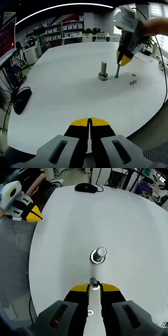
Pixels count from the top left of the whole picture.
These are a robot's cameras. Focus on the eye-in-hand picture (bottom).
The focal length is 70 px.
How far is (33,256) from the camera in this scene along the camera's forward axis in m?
0.199

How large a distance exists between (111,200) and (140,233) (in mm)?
186

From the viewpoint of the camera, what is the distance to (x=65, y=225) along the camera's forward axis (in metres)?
0.218

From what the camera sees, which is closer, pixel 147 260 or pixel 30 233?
pixel 147 260

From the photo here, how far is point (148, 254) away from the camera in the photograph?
0.598 ft

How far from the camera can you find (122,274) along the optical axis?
175 millimetres

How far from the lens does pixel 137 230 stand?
205 mm

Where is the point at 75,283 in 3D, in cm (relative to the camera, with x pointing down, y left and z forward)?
(8.1, 2.2, 17.6)

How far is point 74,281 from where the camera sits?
17.7 cm

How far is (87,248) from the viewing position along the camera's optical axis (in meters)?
0.196

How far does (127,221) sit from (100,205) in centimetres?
11.8

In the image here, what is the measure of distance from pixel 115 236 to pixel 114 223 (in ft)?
0.156

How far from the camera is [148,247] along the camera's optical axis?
0.189 metres

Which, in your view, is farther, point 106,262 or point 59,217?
point 59,217

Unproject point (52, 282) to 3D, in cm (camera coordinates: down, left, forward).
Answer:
(8.2, 8.9, 17.8)

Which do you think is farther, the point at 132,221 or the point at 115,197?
the point at 115,197

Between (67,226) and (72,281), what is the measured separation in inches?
6.31
